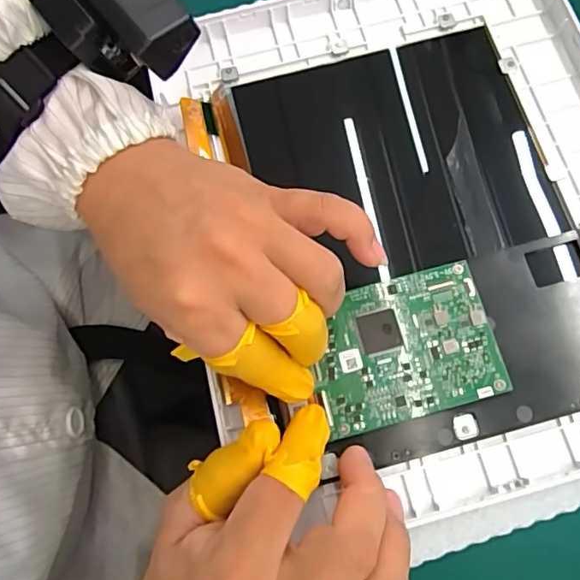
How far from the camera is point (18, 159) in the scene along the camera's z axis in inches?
9.07

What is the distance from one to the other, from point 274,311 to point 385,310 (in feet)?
0.257

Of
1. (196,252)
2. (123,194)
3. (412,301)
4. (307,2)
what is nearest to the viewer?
(196,252)

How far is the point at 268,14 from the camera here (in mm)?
326

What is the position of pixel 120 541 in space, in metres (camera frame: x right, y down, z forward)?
(-0.127, 0.192, 0.415)

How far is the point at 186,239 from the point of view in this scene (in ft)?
0.655

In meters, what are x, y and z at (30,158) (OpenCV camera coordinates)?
(-0.109, -0.056, 0.230)

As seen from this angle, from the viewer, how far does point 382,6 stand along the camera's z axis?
0.336 metres

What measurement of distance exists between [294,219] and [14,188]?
126 millimetres

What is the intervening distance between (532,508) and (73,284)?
401 mm

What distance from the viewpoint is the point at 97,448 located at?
44.9 centimetres

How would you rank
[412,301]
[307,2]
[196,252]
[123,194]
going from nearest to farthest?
[196,252] < [123,194] < [412,301] < [307,2]

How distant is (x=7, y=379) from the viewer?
30.7 cm

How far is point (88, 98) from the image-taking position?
22.9 centimetres

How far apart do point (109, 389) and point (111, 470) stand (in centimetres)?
6.7

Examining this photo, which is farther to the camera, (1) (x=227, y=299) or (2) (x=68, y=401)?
(2) (x=68, y=401)

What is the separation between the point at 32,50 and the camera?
229mm

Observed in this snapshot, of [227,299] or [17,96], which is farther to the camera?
[17,96]

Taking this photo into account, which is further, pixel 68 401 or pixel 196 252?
pixel 68 401

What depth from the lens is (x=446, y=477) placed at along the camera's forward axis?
24.5 centimetres

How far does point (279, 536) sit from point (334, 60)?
0.267 m

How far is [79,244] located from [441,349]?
36.7 cm

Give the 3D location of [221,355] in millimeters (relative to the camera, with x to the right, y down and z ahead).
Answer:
(-26, 26, 209)
